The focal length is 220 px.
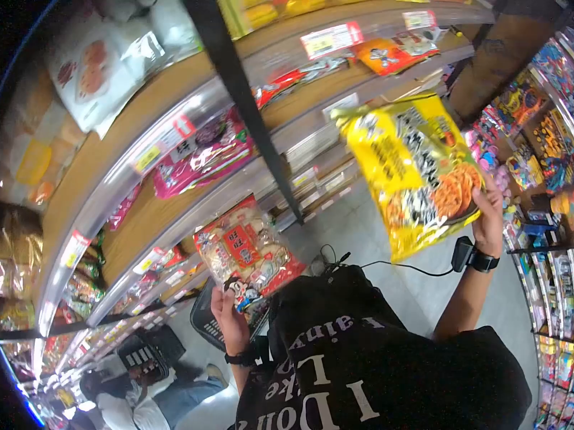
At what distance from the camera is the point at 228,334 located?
39.3 centimetres

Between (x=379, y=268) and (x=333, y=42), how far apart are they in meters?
1.478

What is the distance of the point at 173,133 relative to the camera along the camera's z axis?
0.774 feet

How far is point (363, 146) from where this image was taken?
1.043ft

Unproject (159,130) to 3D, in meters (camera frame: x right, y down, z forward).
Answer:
(-0.160, -0.103, 0.226)

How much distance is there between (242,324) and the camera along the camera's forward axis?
422 millimetres

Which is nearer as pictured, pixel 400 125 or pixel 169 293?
pixel 400 125

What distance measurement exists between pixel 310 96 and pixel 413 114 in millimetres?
230

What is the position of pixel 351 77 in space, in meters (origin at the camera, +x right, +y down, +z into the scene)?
(0.138, -0.316, 0.415)

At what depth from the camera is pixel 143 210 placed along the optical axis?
0.479m

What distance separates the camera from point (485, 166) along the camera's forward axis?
1.175 meters

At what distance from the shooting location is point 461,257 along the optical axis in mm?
318

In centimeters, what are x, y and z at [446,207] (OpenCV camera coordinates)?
(23.8, -1.2, 26.9)

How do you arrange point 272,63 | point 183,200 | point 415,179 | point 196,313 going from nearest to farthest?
point 415,179 < point 272,63 < point 183,200 < point 196,313

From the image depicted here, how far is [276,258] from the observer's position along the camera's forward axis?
0.428 meters

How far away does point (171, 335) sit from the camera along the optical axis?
1.577 m

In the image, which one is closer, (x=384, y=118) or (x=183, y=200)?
(x=384, y=118)

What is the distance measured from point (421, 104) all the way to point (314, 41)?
20.2cm

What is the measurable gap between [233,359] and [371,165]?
18.31 inches

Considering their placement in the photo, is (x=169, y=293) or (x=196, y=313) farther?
(x=196, y=313)

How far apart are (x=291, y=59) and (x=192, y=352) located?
205.1 centimetres

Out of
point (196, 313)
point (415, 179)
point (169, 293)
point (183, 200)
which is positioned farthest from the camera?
point (196, 313)

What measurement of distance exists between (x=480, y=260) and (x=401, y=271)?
49.97 inches
